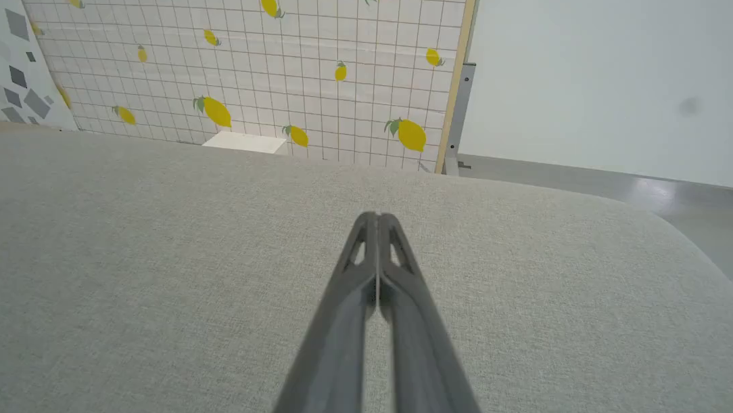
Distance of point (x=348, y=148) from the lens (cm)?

The depth is 98.4 cm.

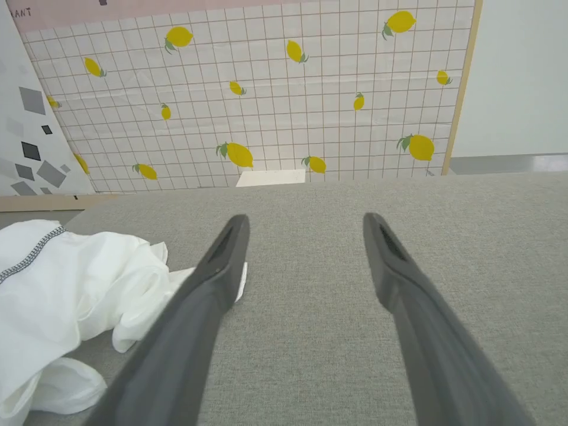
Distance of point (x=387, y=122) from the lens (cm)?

The depth is 86.8 cm.

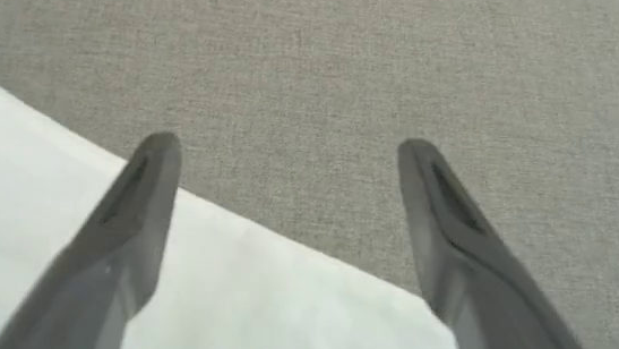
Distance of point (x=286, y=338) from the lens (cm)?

The depth is 18.5 cm.

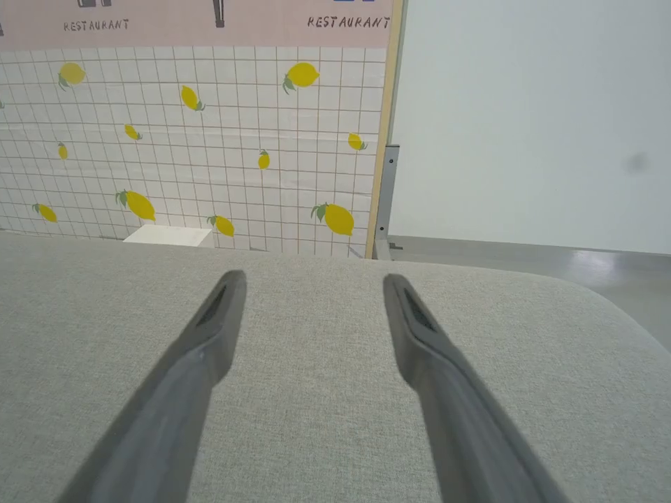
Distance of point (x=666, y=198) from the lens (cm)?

The depth is 103.8 cm.

